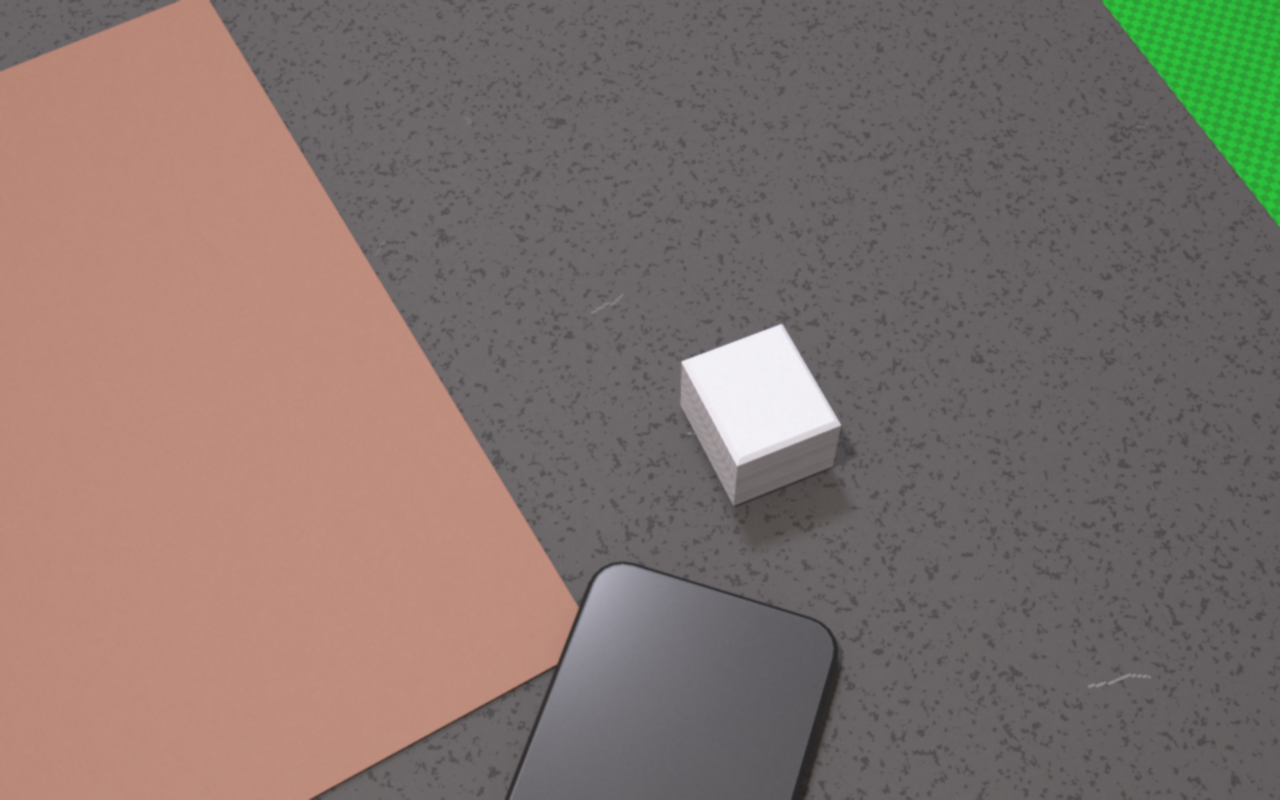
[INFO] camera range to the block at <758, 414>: 425 millimetres
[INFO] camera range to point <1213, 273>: 480 millimetres
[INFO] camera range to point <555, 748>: 396 millimetres
